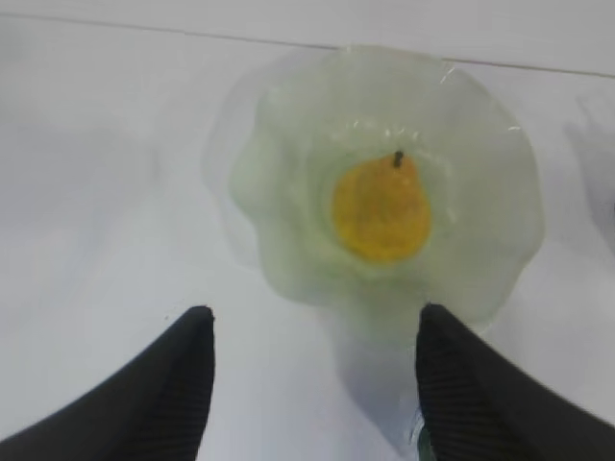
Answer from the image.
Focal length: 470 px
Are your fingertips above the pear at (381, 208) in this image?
no
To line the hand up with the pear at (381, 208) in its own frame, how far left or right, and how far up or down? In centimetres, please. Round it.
right by 4; down by 3
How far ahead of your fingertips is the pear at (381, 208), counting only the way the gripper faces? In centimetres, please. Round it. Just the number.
18
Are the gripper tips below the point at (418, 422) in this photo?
no
